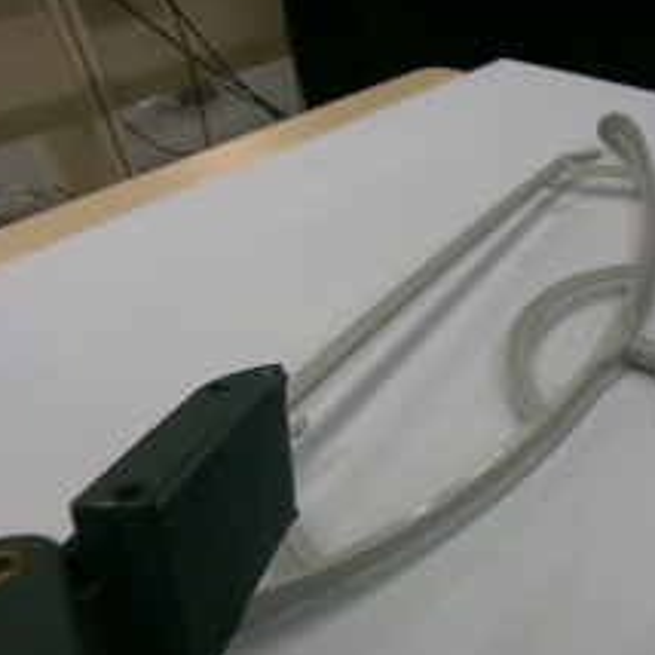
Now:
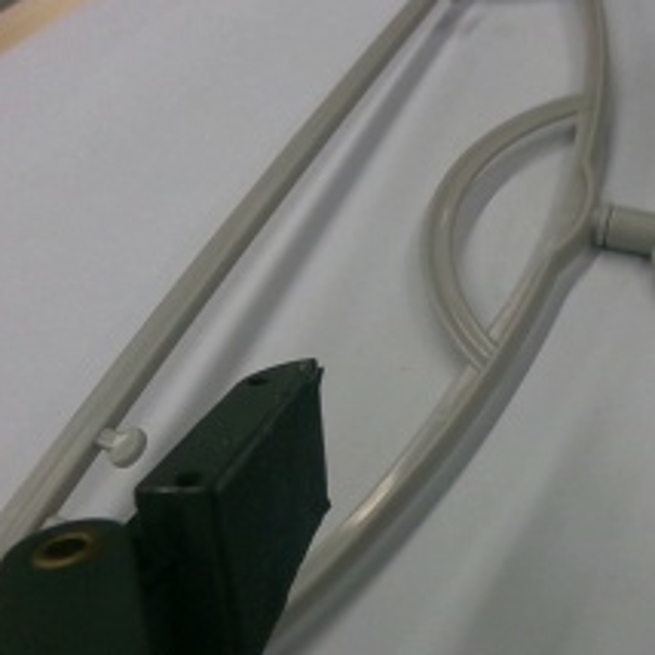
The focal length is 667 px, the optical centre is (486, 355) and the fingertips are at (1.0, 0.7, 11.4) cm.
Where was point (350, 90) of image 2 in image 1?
[468, 239]
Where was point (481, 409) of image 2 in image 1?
[531, 451]
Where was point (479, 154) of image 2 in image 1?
[555, 292]
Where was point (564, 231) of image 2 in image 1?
[608, 349]
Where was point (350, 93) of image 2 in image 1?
[468, 241]
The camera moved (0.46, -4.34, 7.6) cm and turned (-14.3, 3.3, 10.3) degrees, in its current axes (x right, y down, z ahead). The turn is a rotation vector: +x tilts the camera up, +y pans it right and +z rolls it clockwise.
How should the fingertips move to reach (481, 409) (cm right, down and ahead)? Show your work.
Same point in image 1: (531, 451)
Lens distortion: small
Without the rotation = (531, 451) rotated by (14.3, -3.3, -10.3) degrees = (494, 278)
Shift in y = 278 - 409 = -131 px
Pixels from centre = 278 - 355 = -77 px
Depth = (focal length * move down - pixels from centre * move ahead) / shift = (667 * (-4.34) - (-77) * 7.6) / (-131) = (-2894.78 - (-585.2)) / (-131) = -2309.58 / (-131) = 17.6 cm
Right of the camera = (x - centre x) * depth / focal length = (481 - 486) * 17.6 / 667 = -0.1 cm
Down from the camera = (y - centre y) * depth / focal length = (409 - 355) * 17.6 / 667 = 1.4 cm
From the fingertips = (right, down, depth) - fingertips = (-0.1, 1.4, 17.6) - (1.0, 0.7, 11.4) = (-1.1, 0.7, 6.2) cm
Between the fingers? no
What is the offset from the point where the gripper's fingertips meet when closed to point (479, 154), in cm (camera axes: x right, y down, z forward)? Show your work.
Same point in image 1: (555, 292)
Lens distortion: small
Without the rotation = (555, 292) rotated by (14.3, -3.3, -10.3) degrees = (491, 109)
Shift in y = 109 - 154 = -45 px
Pixels from centre = 109 - 355 = -246 px
Depth = (focal length * move down - pixels from centre * move ahead) / shift = (667 * (-4.34) - (-246) * 7.6) / (-45) = (-2894.78 - (-1869.6)) / (-45) = -1025.18 / (-45) = 22.8 cm
Right of the camera = (x - centre x) * depth / focal length = (479 - 486) * 22.8 / 667 = -0.2 cm
Down from the camera = (y - centre y) * depth / focal length = (154 - 355) * 22.8 / 667 = -6.9 cm
From the fingertips = (right, down, depth) - fingertips = (-0.2, -6.9, 22.8) - (1.0, 0.7, 11.4) = (-1.2, -7.6, 11.4) cm
Between the fingers? no
